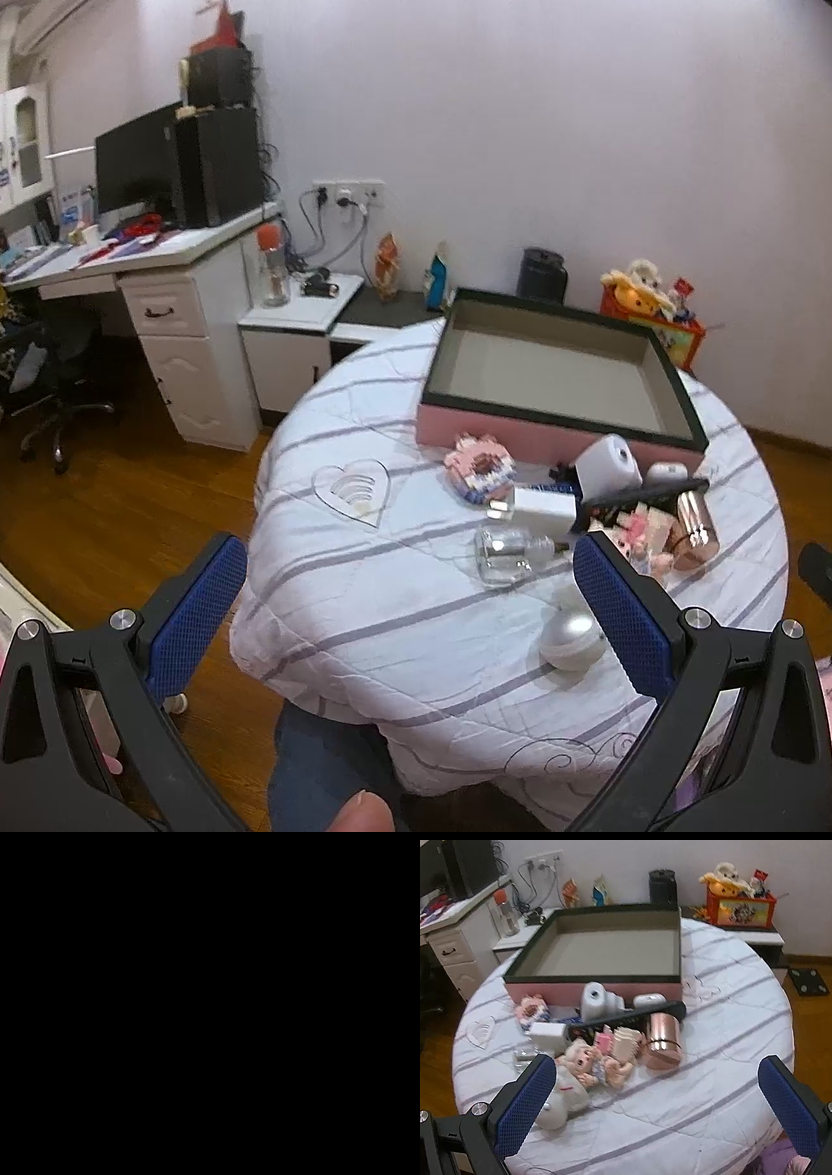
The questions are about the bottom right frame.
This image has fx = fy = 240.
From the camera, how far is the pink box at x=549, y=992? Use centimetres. Looks like 36.3 centimetres.
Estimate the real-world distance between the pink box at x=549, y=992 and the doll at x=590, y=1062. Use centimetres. It's about 15.0 centimetres.
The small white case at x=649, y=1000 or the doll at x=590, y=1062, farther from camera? The small white case is more distant.
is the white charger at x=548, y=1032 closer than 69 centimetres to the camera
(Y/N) Y
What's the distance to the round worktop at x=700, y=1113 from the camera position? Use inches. Roughly 9.1 inches from the viewpoint.
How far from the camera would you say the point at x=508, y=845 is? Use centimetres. It's roughly 107.4 centimetres from the lens.
